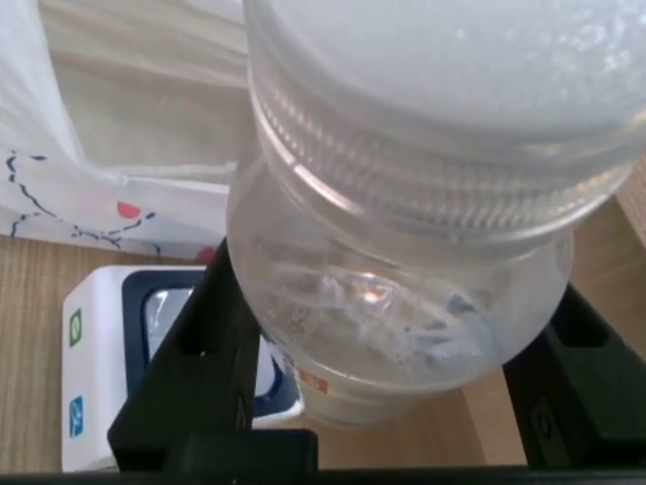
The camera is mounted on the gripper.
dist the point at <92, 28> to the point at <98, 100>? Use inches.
2.0 inches
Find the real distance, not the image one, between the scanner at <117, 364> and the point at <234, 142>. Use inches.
10.0 inches
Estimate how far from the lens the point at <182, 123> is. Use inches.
15.0 inches
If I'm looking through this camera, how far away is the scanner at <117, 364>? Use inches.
8.2 inches
